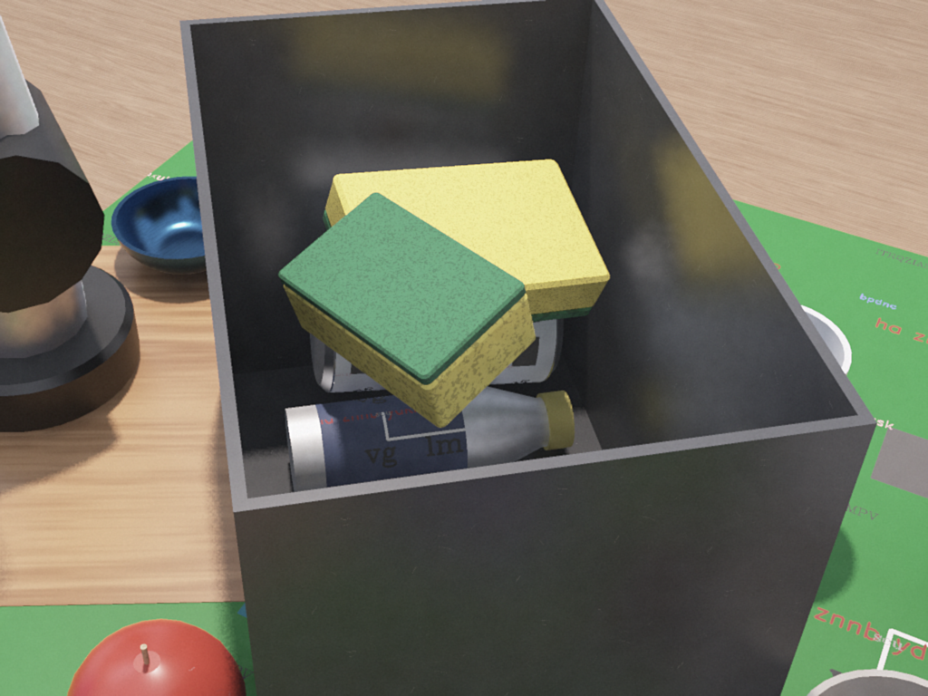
further back: the bowl located at (163, 226) or the sponge located at (410, 307):
the bowl
the spot at pixel (468, 188) depth estimate:
58 cm
distance the sponge located at (410, 307) to the bowl located at (163, 226):
39 cm
point-to-point distance the spot at pixel (327, 71)–the bottle located at (414, 441):
19 cm
the bottle located at (414, 441) or the spot at pixel (399, 208) in front:
the spot at pixel (399, 208)
